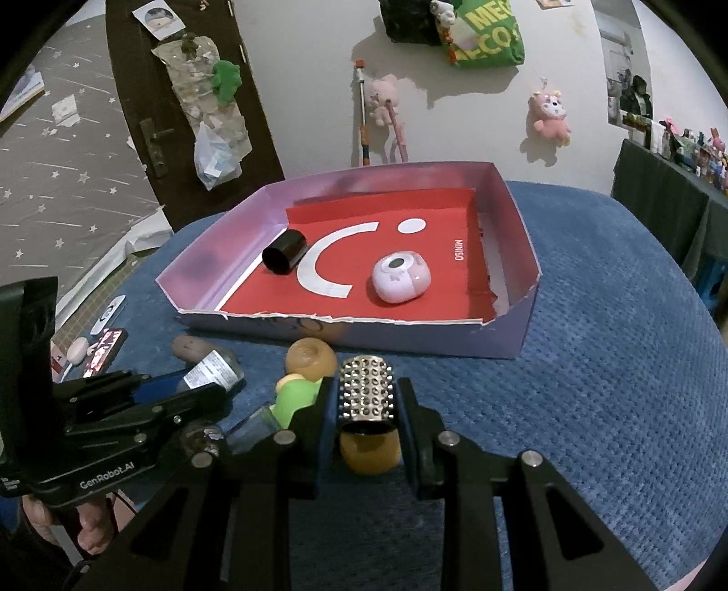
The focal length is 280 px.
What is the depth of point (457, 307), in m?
0.20
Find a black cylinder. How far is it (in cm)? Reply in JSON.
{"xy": [286, 251], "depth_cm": 27.6}
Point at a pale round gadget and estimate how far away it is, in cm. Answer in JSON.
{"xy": [400, 276], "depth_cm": 20.7}
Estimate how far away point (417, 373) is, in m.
0.17
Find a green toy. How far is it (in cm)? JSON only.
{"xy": [296, 394], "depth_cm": 14.1}
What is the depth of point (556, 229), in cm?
26.0
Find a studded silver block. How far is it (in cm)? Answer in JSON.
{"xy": [365, 376], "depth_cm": 11.4}
